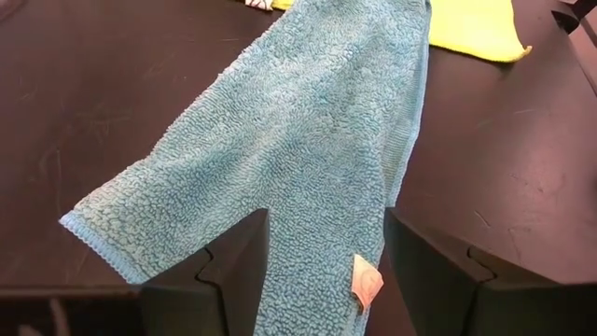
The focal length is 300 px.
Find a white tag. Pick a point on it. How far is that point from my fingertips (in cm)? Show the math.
Where the fingertips would meet: at (329, 223), depth ≈ 11.0 cm
White tag: at (367, 279), depth ≈ 14.5 cm
Forward = object depth − fingertip depth = 14.5 − 11.0 = 3.5 cm
Right of the fingertips ≈ 2.2 cm
Down from the fingertips ≈ 3.3 cm
Total distance = √(forward² + right² + down²) = √(3.5² + 2.2² + 3.3²) = 5.3 cm
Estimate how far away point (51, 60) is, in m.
0.194
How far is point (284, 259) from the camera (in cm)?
14.4
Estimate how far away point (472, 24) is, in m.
0.282
